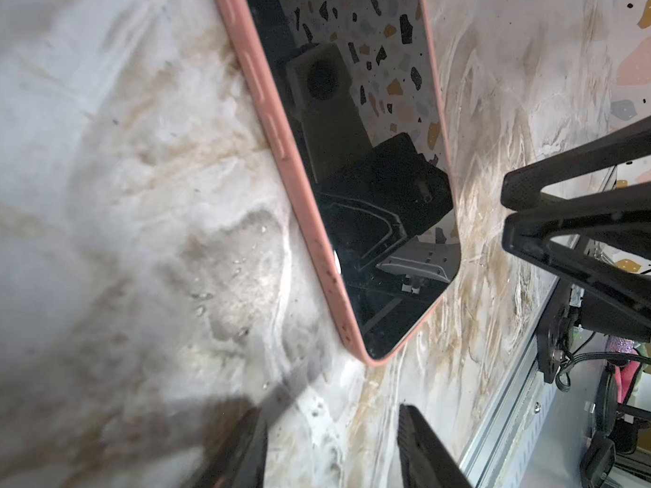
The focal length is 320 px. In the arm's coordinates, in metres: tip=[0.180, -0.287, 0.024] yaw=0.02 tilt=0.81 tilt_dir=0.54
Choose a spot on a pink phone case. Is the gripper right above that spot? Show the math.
Pink phone case: pixel (229, 7)
Going straight down, the gripper lands at: (294, 406)
Error right in the picture ≈ -0.023 m
Error up in the picture ≈ 0.105 m
Picture right, in the arm's axes = (cos(yaw), sin(yaw)) = (cos(0.02), sin(0.02)) = (1.000, 0.020)
Picture up, in the arm's axes = (-sin(yaw), cos(yaw)) = (-0.020, 1.000)
Move = error right × picture right + error up × picture up = -0.023 × (1.000, 0.020) + 0.105 × (-0.020, 1.000) = (-0.025, 0.105) m
Target = tip + move = (0.180, -0.287) + (-0.025, 0.105) = (0.155, -0.182) m
Length of the move = √((-0.025)² + 0.105²) = 0.108 m
Lined up (within 0.02 m)? 0.108 ≥ 0.02, so no
